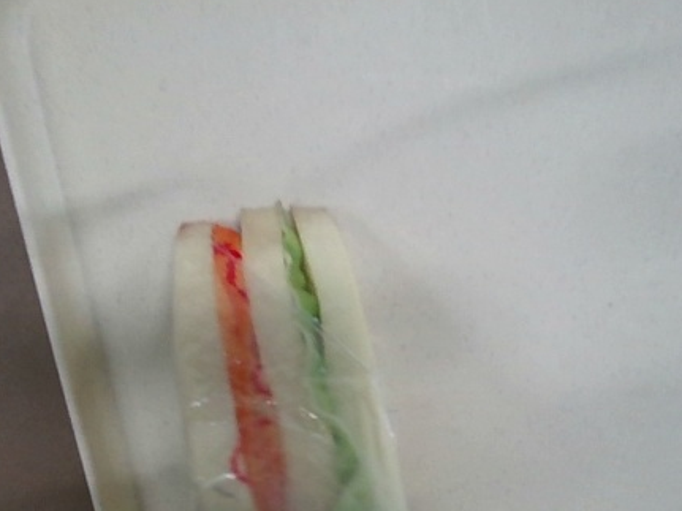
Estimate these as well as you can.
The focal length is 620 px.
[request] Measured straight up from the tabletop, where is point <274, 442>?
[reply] 0.069 m
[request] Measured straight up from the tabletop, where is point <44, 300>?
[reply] 0.000 m
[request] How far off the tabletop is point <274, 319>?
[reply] 0.057 m
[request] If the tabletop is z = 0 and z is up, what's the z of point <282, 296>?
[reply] 0.054 m
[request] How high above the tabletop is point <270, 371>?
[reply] 0.062 m
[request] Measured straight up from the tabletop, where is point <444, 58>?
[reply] 0.000 m
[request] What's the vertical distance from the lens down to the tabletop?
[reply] 0.196 m
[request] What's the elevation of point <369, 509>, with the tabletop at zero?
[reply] 0.072 m
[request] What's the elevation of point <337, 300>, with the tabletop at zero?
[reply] 0.050 m
